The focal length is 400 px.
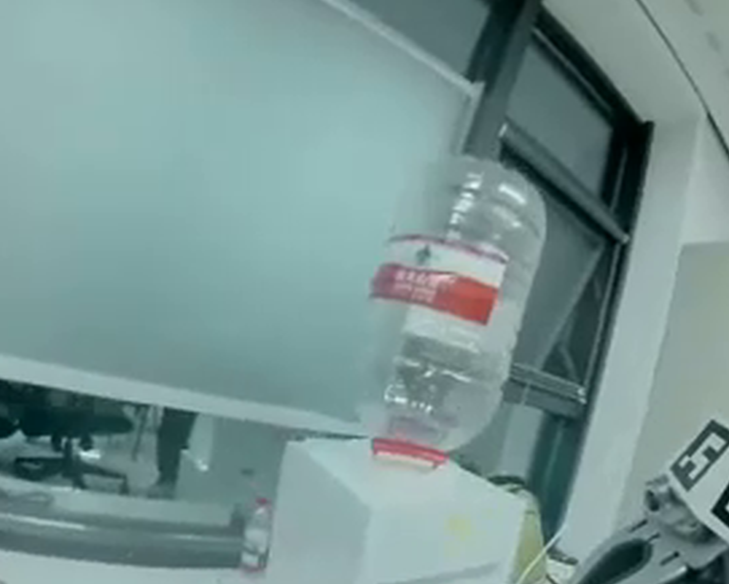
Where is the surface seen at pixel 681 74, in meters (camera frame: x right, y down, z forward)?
(1.312, -1.090, 1.451)

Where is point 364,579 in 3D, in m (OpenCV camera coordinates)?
(-0.017, 0.323, 0.397)

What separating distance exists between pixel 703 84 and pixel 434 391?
6.901ft

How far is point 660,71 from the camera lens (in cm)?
148.3

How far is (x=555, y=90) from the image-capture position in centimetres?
167.6

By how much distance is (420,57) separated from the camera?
1.325 meters

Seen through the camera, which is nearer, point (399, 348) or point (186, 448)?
point (399, 348)

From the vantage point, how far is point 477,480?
55.0 centimetres

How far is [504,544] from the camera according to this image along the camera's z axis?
508 millimetres

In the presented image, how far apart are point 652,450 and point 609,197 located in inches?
49.45

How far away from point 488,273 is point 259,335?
29.03 inches

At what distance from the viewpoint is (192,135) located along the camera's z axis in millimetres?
1058

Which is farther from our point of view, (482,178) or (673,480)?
(482,178)

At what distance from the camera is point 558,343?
5.600ft

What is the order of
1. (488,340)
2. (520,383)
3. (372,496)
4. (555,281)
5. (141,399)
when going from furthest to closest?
(555,281)
(520,383)
(141,399)
(488,340)
(372,496)

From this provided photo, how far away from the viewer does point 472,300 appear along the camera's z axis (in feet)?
1.773

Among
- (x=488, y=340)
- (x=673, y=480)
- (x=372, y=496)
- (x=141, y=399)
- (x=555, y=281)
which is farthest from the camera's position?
(x=555, y=281)

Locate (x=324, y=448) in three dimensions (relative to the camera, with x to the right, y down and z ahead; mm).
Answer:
(-69, 233, 604)

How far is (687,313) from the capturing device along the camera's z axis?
128.7 cm

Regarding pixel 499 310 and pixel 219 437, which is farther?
pixel 219 437

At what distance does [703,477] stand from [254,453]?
3.835ft

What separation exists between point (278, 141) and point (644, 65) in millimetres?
1584

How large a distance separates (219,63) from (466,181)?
843 mm
